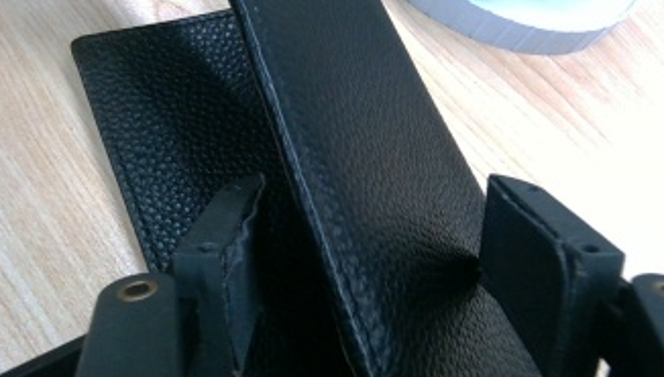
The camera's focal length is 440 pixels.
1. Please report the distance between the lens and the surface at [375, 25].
approx. 13.1 centimetres
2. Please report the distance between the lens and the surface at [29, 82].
approx. 12.7 centimetres
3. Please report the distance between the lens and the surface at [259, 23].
approx. 7.8 centimetres
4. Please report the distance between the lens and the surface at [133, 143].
approx. 10.3 centimetres
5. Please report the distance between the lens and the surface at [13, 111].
approx. 12.3 centimetres
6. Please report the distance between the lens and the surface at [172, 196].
approx. 10.2 centimetres
